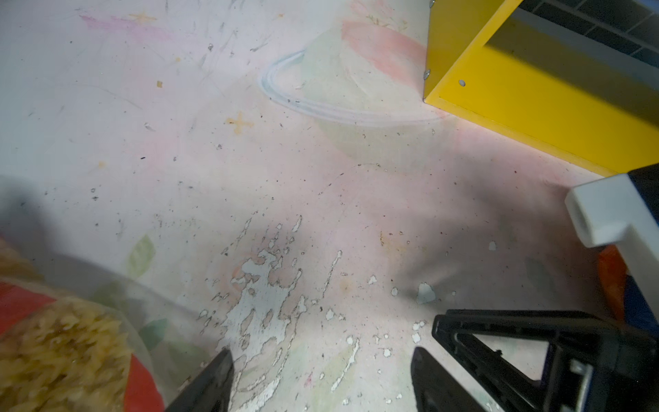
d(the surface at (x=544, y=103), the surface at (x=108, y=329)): 52 centimeters.
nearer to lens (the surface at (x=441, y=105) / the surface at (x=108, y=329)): The surface at (x=108, y=329).
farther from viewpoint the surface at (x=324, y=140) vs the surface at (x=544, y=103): The surface at (x=544, y=103).
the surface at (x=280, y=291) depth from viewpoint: 19 centimeters.
